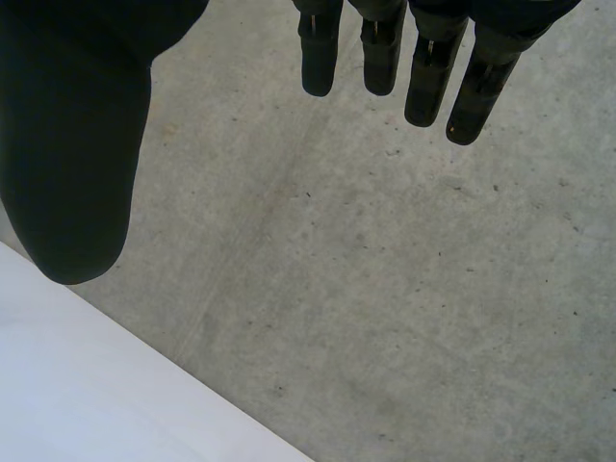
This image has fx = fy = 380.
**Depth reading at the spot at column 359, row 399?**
691 millimetres

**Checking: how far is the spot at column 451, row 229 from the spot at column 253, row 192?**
379 millimetres

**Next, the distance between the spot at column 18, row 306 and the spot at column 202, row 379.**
356 millimetres

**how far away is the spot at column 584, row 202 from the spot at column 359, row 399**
521 millimetres

